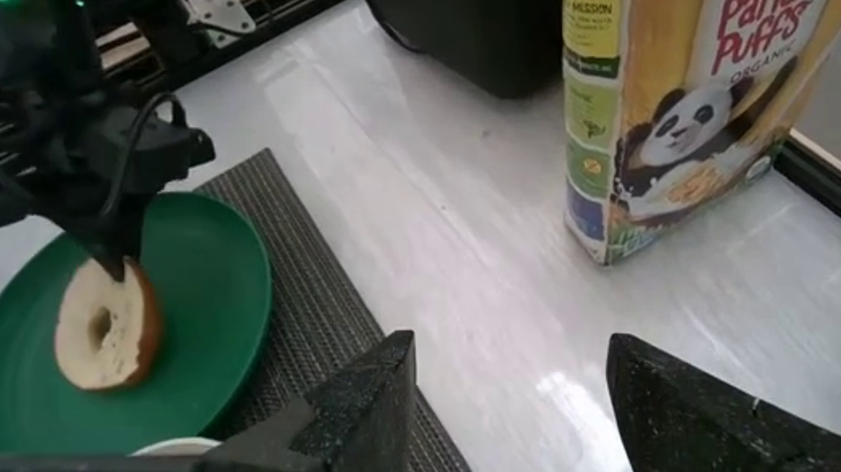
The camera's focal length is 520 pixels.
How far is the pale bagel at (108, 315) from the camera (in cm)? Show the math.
True size ≈ 8.8 cm
Edges: (108, 274), (108, 389)
Apparent size = 389 − 274 = 115 px
Distance = focal length × true size / apparent size = 520 × 8.8 / 115 = 39.8 cm
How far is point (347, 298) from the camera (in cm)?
43.0
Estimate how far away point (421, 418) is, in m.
0.373
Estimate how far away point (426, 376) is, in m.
0.388
